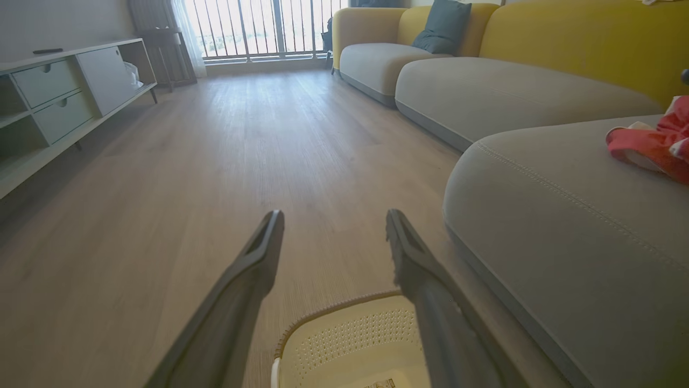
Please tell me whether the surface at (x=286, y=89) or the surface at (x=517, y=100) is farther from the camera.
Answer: the surface at (x=286, y=89)
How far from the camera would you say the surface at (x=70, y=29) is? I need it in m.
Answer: around 1.59 meters
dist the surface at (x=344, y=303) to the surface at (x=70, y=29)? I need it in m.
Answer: around 2.42 meters
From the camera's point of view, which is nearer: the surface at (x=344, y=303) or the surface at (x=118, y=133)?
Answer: the surface at (x=344, y=303)
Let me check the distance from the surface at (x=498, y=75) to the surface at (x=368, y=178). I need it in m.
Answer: around 0.70 meters
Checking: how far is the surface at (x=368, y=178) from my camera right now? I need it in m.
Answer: around 1.13 meters
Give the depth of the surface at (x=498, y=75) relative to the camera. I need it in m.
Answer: around 1.11 meters
